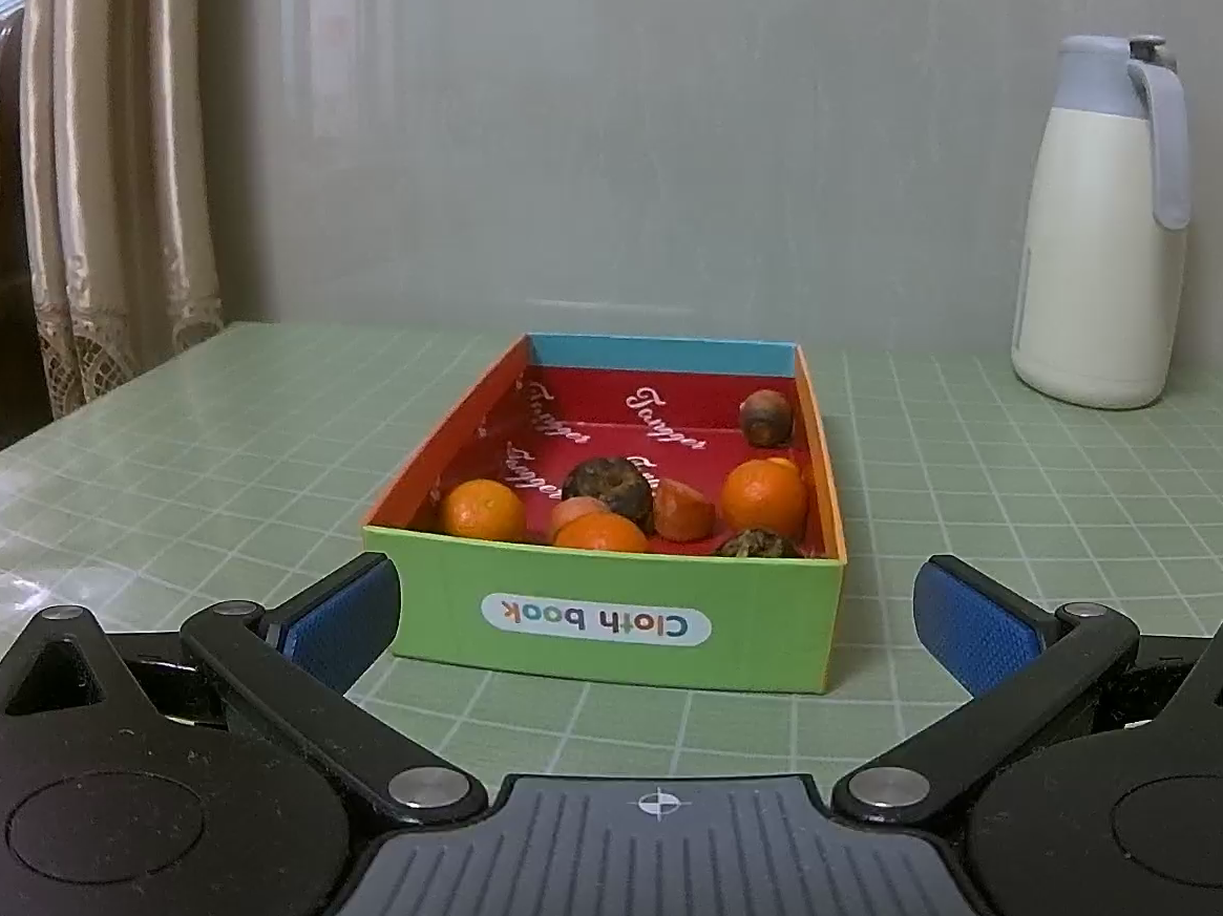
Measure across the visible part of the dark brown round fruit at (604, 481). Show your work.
Physical size ≈ 4.1 cm
Edges: (572, 469), (652, 501)
Apparent size = √((652 - 572)² + (501 - 469)²) = 86 px
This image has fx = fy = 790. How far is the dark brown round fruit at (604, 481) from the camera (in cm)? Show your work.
Distance = focal length × physical size / apparent size = 790 × 4.1 / 86 = 37.7 cm
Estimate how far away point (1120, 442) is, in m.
0.46
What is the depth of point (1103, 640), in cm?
8.2
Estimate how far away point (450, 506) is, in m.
0.33
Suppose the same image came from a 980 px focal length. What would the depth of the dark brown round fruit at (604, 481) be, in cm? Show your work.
Distance = focal length × physical size / apparent size = 980 × 4.1 / 86 = 46.7 cm
